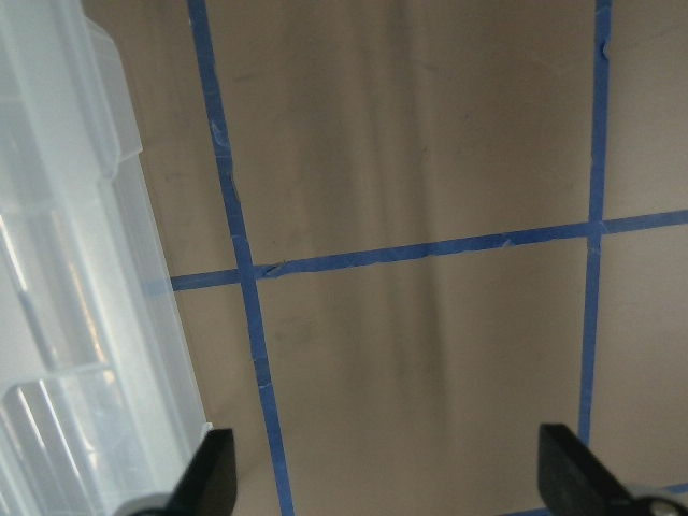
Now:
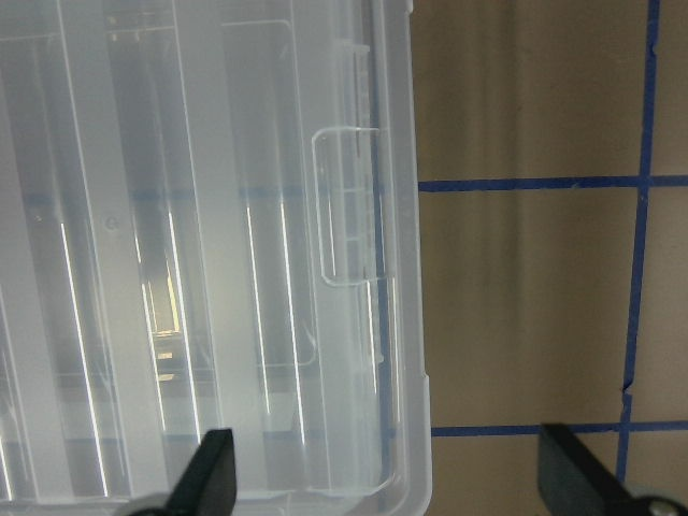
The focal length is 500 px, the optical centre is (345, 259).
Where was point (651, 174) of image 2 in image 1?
[604, 218]
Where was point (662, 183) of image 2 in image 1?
[618, 228]
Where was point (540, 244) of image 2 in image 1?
[466, 320]
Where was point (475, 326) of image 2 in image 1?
[393, 424]
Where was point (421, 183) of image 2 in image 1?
[301, 262]
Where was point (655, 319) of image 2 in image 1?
[612, 389]
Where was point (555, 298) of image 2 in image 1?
[490, 380]
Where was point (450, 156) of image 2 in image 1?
[336, 222]
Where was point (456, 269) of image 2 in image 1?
[361, 362]
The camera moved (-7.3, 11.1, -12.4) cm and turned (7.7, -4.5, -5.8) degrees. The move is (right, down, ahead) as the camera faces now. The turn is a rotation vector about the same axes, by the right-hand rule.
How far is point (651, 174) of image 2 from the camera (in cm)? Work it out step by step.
Match in image 1: (604, 218)
Lens distortion: small
With the camera's turn undone = (604, 218) rotated by (-7.7, 4.5, 5.8) degrees = (656, 315)
Shift in y = 315 − 174 = 141 px
Pixels from centre = 315 − 259 = 56 px
Depth = (focal length × move down − pixels from centre × move ahead) ÷ shift = (500 × 11.1 − 56 × (-12.4)) ÷ 141 = (5550 − (-694.4)) ÷ 141 = 6244.4 ÷ 141 = 44.3 cm
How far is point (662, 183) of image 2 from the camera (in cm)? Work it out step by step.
Match in image 1: (618, 228)
Lens distortion: small
With the camera's turn undone = (618, 228) rotated by (-7.7, 4.5, 5.8) degrees = (671, 327)
Shift in y = 327 − 183 = 144 px
Pixels from centre = 327 − 259 = 68 px
Depth = (focal length × move down − pixels from centre × move ahead) ÷ shift = (500 × 11.1 − 68 × (-12.4)) ÷ 144 = (5550 − (-843.2)) ÷ 144 = 6393.2 ÷ 144 = 44.4 cm
